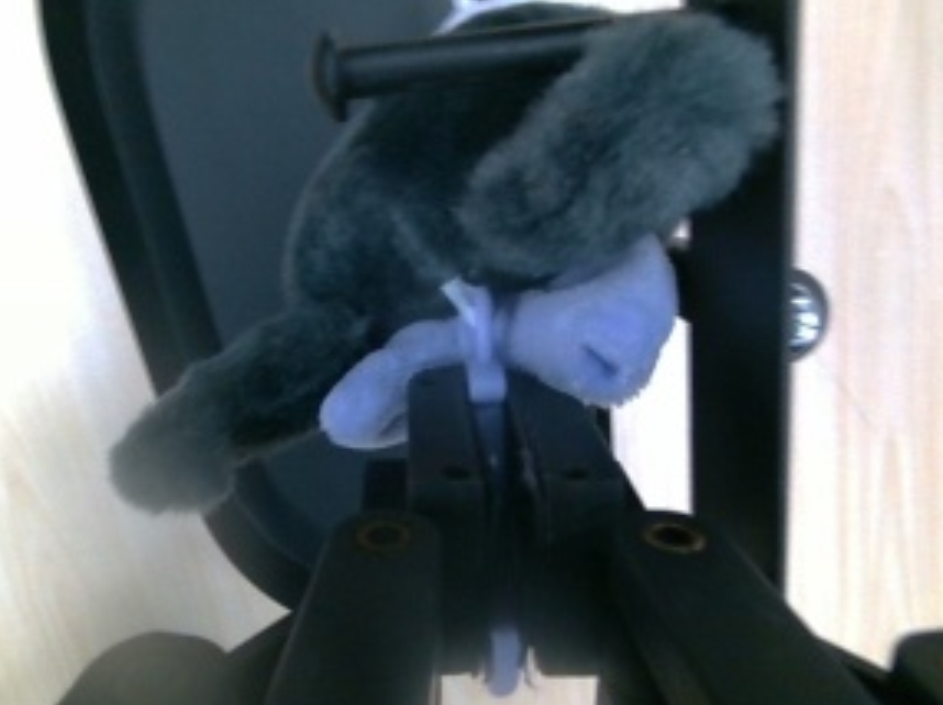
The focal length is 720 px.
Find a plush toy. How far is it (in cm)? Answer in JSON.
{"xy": [496, 196], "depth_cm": 8.9}
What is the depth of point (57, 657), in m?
0.321
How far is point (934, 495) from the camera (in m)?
0.289
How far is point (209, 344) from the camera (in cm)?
26.9
